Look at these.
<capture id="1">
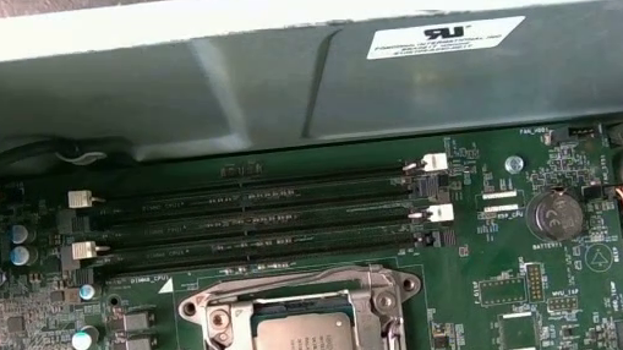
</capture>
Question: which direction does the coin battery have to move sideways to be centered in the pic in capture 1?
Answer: left

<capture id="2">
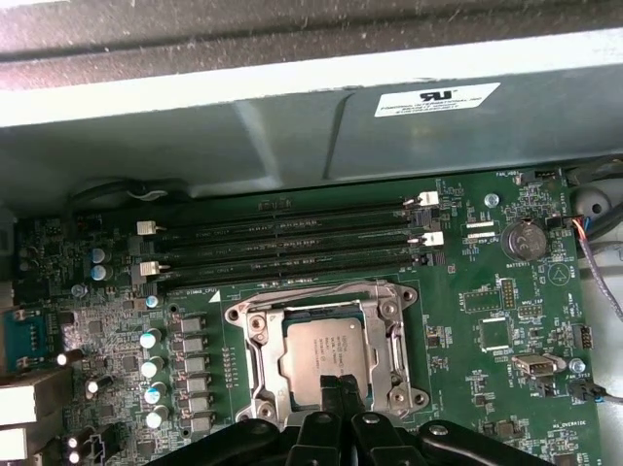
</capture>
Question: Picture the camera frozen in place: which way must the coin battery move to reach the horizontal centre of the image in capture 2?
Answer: left

